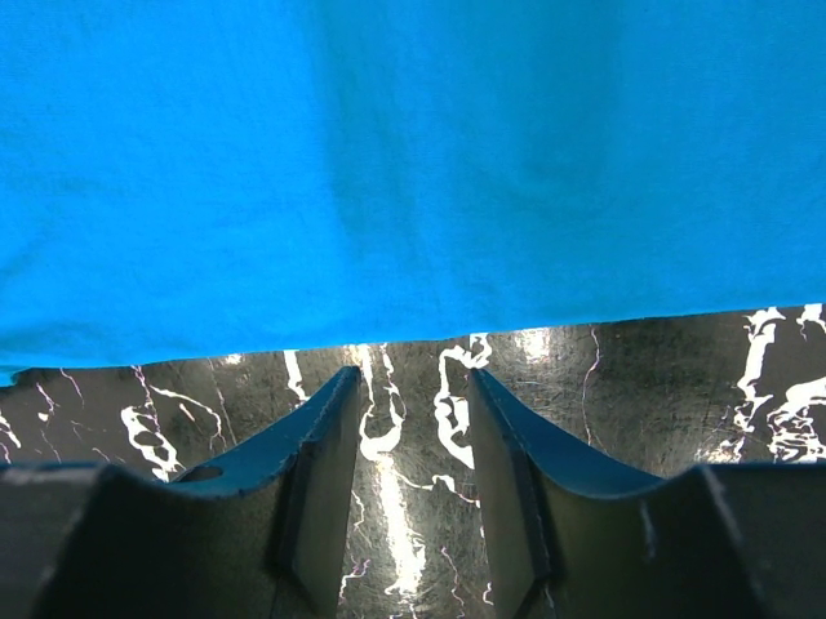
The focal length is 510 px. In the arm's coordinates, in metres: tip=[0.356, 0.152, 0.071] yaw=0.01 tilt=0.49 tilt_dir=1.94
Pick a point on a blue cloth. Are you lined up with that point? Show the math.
Blue cloth: at (239, 174)
Spot straight below the gripper: (441, 305)
Error right in the picture ≈ -0.075 m
Error up in the picture ≈ 0.051 m
Picture right, in the arm's axes = (cos(yaw), sin(yaw)) = (cos(0.01), sin(0.01)) = (1.000, 0.010)
Picture up, in the arm's axes = (-sin(yaw), cos(yaw)) = (-0.010, 1.000)
Move = error right × picture right + error up × picture up = -0.075 × (1.000, 0.010) + 0.051 × (-0.010, 1.000) = (-0.076, 0.050) m
Target = tip + move = (0.356, 0.152) + (-0.076, 0.050) = (0.280, 0.202) m
Distance to move = √((-0.076)² + 0.050²) = 0.091 m
Lined up (within 0.02 m)? 0.091 ≥ 0.02, so no
